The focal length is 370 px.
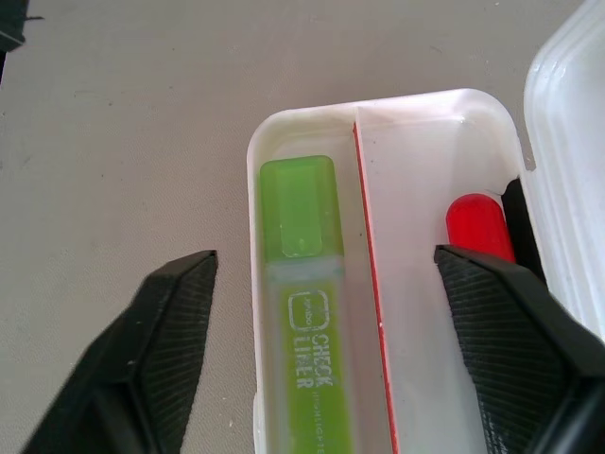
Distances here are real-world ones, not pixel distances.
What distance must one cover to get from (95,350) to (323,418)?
65 mm

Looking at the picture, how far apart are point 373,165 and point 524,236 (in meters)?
0.05

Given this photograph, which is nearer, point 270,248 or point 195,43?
point 270,248

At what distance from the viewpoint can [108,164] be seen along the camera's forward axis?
0.14 m

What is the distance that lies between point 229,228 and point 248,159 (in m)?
0.03

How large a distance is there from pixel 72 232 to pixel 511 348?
14.2 centimetres

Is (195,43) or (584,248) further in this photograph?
(195,43)

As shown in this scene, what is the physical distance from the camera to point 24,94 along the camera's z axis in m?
0.15

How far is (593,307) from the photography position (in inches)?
3.91

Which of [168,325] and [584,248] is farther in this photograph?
[584,248]

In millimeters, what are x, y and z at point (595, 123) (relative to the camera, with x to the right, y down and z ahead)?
(89, -31, 110)

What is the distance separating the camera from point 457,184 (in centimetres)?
12.3

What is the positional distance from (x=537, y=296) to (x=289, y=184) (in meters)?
0.07

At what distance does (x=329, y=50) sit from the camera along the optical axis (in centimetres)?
13.8

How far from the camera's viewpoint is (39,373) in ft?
0.42

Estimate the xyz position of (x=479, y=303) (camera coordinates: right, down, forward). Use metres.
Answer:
(0.039, 0.016, 0.079)

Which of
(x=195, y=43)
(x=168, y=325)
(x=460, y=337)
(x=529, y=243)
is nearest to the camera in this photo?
(x=168, y=325)

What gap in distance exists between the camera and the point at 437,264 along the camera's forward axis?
0.11m

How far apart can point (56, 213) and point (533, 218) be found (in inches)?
6.43

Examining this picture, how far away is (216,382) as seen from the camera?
109mm

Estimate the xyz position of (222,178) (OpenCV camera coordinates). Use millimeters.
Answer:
(-26, -17, 132)

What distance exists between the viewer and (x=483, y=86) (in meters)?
0.12

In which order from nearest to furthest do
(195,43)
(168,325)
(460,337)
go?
(168,325), (460,337), (195,43)
